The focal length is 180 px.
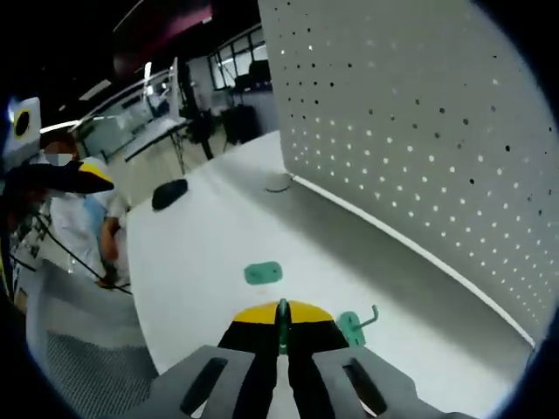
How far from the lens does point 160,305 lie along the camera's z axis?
7.60 inches

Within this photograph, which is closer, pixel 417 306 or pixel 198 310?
pixel 417 306

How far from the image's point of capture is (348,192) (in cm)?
26.3

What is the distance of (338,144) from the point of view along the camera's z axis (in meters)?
0.23

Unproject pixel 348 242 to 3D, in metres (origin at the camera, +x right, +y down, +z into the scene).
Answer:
(0.088, 0.035, 0.238)

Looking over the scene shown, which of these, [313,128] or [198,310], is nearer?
[198,310]

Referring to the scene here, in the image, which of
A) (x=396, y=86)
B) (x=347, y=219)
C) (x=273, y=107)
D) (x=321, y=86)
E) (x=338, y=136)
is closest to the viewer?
(x=396, y=86)

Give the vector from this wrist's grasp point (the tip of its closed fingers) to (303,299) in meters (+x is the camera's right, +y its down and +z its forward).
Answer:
(0.012, 0.039, 0.064)

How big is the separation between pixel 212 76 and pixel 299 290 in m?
5.98

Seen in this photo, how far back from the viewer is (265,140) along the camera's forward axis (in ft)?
1.72

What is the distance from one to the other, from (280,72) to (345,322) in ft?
1.09

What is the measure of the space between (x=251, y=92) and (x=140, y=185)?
6.924 ft

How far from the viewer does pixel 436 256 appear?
18.1 cm

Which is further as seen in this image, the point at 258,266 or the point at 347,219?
the point at 347,219

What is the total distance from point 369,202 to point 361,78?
16.3 cm

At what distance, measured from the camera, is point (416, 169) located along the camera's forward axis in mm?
158

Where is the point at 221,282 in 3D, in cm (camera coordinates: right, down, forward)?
(-7.9, 8.5, 21.8)

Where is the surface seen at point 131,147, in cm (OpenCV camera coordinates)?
(-60.8, -27.4, 51.9)

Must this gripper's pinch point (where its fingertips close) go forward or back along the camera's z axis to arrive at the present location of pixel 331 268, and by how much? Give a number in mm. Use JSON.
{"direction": "forward", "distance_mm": 87}

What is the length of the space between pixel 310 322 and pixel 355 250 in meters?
0.17

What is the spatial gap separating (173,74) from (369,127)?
738 mm

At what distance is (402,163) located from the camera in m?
0.17

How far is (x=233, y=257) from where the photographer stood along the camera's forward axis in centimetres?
24.3

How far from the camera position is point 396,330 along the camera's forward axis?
144mm

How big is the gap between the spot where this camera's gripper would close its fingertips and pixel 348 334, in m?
0.09

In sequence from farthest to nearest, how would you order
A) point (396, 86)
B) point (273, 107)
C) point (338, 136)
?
1. point (273, 107)
2. point (338, 136)
3. point (396, 86)

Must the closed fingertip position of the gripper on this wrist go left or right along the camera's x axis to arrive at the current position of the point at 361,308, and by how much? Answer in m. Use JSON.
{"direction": "right", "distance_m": 0.075}
